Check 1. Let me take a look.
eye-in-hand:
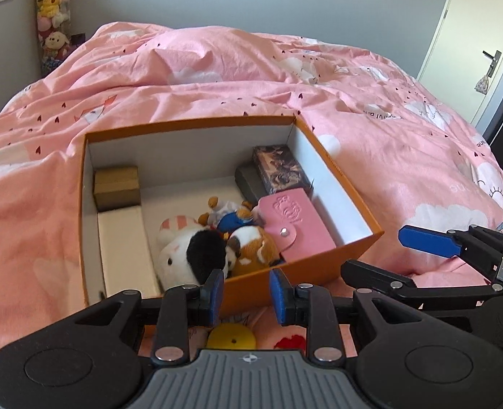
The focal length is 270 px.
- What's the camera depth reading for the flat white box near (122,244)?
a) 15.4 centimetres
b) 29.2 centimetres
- b
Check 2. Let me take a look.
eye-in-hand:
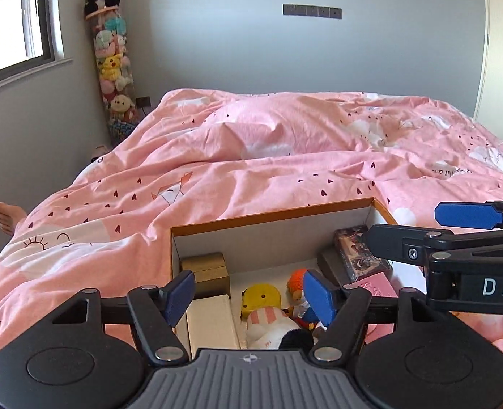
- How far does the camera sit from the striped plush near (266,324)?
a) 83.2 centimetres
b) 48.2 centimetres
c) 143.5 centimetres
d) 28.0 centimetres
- d
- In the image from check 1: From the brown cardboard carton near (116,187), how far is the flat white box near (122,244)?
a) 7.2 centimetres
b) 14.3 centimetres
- a
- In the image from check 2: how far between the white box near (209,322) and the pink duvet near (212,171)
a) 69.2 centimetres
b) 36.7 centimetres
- b
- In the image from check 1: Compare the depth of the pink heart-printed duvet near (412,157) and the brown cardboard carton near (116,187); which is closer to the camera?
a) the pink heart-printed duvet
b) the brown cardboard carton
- b
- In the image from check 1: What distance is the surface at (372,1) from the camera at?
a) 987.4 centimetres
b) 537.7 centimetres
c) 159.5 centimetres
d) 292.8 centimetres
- c
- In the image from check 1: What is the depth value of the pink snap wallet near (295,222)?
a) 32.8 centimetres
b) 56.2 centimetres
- a
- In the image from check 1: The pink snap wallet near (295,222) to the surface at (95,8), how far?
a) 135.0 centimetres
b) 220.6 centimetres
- b
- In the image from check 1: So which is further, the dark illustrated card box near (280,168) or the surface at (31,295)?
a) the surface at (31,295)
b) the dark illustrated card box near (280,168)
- b
